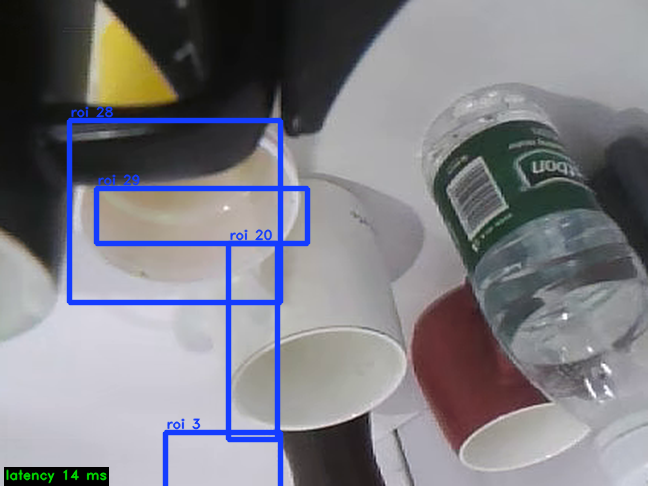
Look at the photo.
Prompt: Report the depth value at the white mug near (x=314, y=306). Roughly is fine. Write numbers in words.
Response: Thirty-one centimetres

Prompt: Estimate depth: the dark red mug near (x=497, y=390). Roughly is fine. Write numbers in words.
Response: Forty-two centimetres

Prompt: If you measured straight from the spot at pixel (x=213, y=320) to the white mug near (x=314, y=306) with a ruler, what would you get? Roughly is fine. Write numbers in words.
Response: Six centimetres

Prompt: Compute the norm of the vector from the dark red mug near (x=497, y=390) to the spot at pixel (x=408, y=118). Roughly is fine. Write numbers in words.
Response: Seventeen centimetres

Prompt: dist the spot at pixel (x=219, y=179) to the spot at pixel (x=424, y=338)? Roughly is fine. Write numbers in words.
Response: Twenty-two centimetres

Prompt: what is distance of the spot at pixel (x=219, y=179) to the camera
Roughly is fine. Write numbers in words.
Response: Twenty-eight centimetres

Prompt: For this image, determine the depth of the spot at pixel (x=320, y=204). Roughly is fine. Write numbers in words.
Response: Thirty-five centimetres

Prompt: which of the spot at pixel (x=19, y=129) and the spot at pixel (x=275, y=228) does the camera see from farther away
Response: The spot at pixel (x=275, y=228)

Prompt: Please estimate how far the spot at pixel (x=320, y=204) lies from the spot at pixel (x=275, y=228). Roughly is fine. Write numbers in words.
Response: Nine centimetres

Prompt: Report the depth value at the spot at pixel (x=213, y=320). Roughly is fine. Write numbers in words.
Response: Thirty-five centimetres

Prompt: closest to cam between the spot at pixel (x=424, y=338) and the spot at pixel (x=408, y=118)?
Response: The spot at pixel (x=408, y=118)

